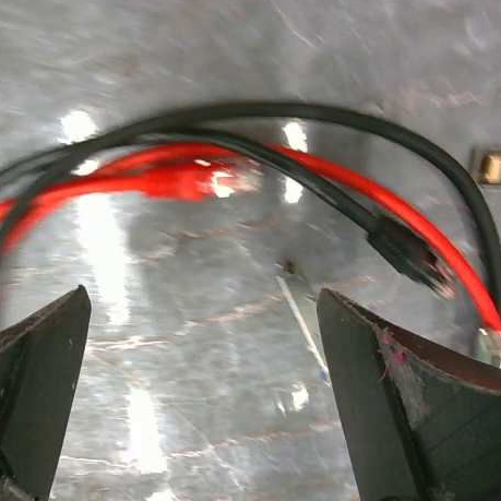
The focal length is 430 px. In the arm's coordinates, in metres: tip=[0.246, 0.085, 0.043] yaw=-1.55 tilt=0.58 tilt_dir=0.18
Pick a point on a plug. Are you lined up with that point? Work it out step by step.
Plug: pixel (401, 247)
Spot straight below the gripper: (211, 268)
Gap right in the picture ≈ 0.071 m
Gap up in the picture ≈ 0.015 m
Picture right, in the arm's axes = (cos(yaw), sin(yaw)) = (cos(-1.55), sin(-1.55)) = (0.021, -1.000)
Picture up, in the arm's axes = (-sin(yaw), cos(yaw)) = (1.000, 0.021)
Move = gap right * picture right + gap up * picture up = 0.071 * (0.021, -1.000) + 0.015 * (1.000, 0.021) = (0.016, -0.071) m
Target = tip + move = (0.246, 0.085) + (0.016, -0.071) = (0.262, 0.014) m
Length of the move = sqrt(0.016^2 + (-0.071)^2) = 0.073 m
Lined up (within 0.02 m)? 0.073 >= 0.02, so no
